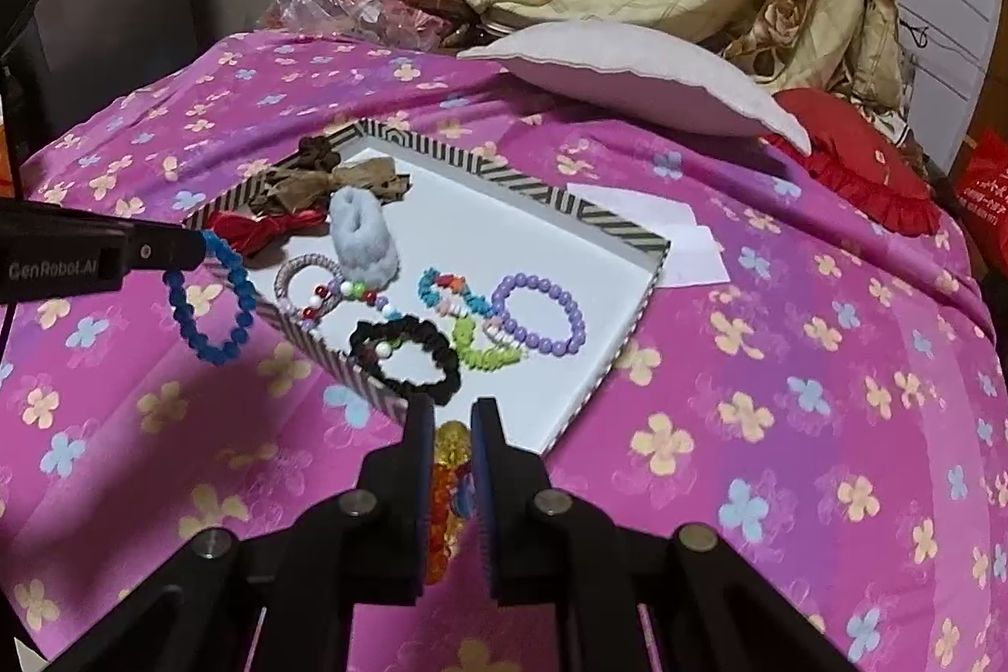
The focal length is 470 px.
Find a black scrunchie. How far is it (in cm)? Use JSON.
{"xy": [403, 331], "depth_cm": 29.9}
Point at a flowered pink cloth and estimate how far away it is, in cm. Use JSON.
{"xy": [821, 407], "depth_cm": 26.2}
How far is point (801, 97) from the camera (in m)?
0.583
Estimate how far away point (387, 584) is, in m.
0.066
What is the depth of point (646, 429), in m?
0.262
